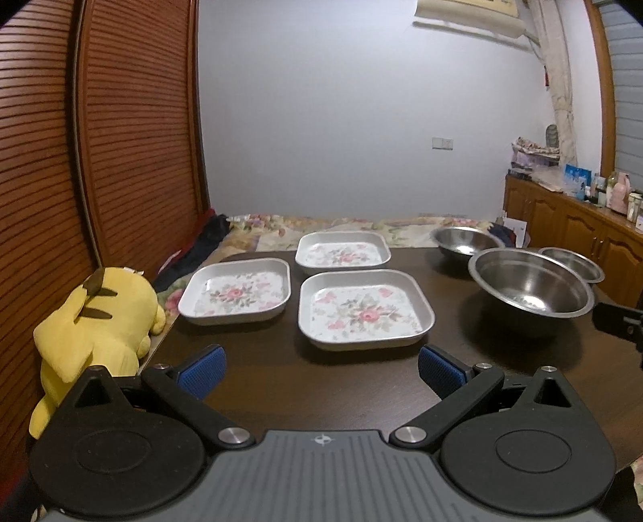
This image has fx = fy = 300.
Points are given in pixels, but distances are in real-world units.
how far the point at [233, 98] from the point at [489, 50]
202 cm
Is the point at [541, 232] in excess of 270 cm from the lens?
no
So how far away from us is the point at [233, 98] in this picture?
185 cm
